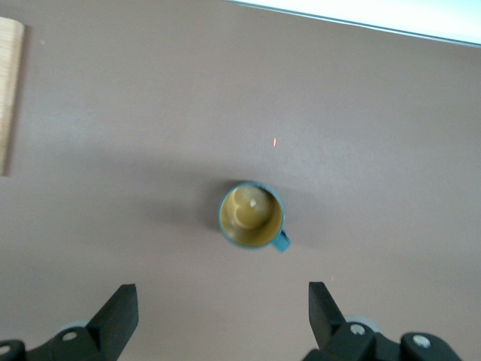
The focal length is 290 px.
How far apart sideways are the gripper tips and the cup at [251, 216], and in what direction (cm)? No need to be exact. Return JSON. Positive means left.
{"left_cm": -3}
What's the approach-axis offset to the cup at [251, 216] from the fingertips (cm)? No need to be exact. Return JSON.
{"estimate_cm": 28}
